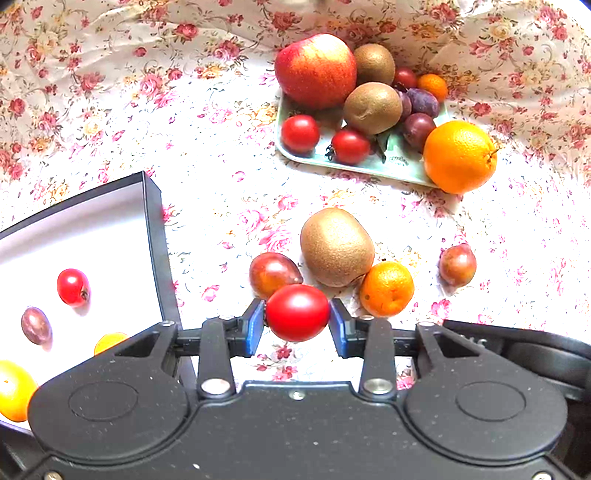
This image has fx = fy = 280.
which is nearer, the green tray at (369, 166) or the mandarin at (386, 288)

The mandarin

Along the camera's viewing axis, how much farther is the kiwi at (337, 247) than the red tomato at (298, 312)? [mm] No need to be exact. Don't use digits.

Fifty millimetres

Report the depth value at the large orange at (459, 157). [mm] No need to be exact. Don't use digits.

One hundred seventy-nine millimetres

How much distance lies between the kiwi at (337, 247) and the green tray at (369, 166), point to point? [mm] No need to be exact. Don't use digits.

One hundred millimetres

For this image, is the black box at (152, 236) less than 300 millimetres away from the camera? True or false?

True

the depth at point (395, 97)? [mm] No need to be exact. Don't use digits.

One hundred ninety-two millimetres

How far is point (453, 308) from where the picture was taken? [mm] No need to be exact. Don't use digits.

Two hundred twelve millimetres

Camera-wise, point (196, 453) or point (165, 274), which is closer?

Point (196, 453)

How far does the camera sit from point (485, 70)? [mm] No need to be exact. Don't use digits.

Two hundred thirteen millimetres

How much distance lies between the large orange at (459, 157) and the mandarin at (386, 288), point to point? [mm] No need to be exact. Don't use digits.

One hundred sixteen millimetres

